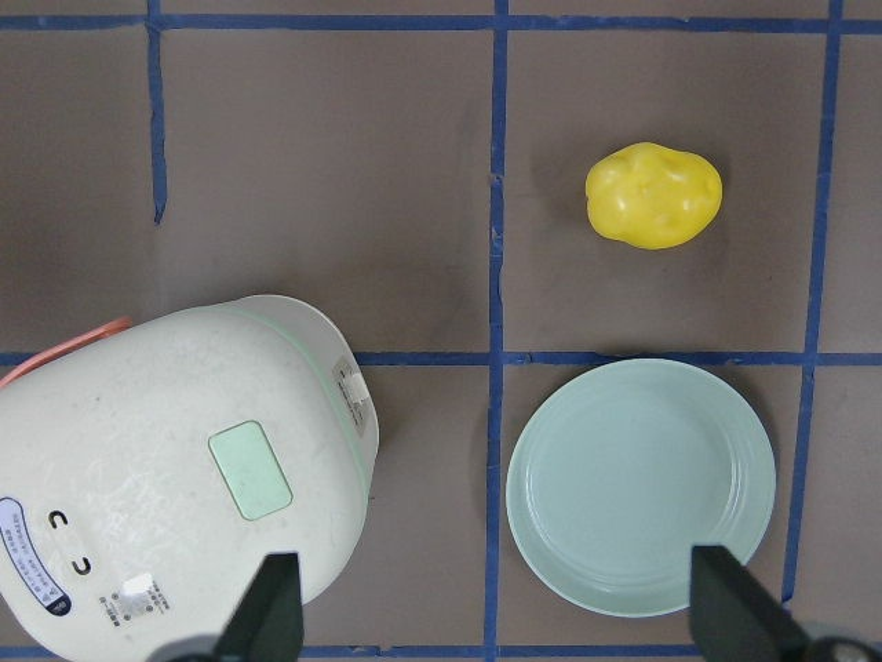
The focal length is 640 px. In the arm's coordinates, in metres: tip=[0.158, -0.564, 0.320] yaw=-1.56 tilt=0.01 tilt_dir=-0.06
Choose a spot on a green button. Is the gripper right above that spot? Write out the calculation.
Green button: pixel (243, 454)
Where the gripper would land: (461, 372)
Gap right in the image: about -0.106 m
Gap up in the image: about -0.009 m
Image right, in the arm's axes = (cos(yaw), sin(yaw)) = (cos(-1.56), sin(-1.56)) = (0.011, -1.000)
Image up, in the arm's axes = (-sin(yaw), cos(yaw)) = (1.000, 0.011)
Move = gap right * image right + gap up * image up = -0.106 * (0.011, -1.000) + (-0.009) * (1.000, 0.011) = (-0.010, 0.106) m
Target = tip + move = (0.158, -0.564) + (-0.010, 0.106) = (0.148, -0.458) m
Distance to move = sqrt((-0.010)^2 + 0.106^2) = 0.106 m
Lined up (within 0.02 m)? 0.106 >= 0.02, so no
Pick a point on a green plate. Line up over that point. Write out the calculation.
Green plate: pixel (644, 462)
Where the gripper would land: (461, 372)
Gap right in the image: about 0.141 m
Gap up in the image: about -0.073 m
Image right, in the arm's axes = (cos(yaw), sin(yaw)) = (cos(-1.56), sin(-1.56)) = (0.011, -1.000)
Image up, in the arm's axes = (-sin(yaw), cos(yaw)) = (1.000, 0.011)
Move = gap right * image right + gap up * image up = 0.141 * (0.011, -1.000) + (-0.073) * (1.000, 0.011) = (-0.071, -0.142) m
Target = tip + move = (0.158, -0.564) + (-0.071, -0.142) = (0.087, -0.706) m
Distance to move = sqrt((-0.071)^2 + (-0.142)^2) = 0.159 m
Lined up already (within 0.02 m)? 0.159 >= 0.02, so no
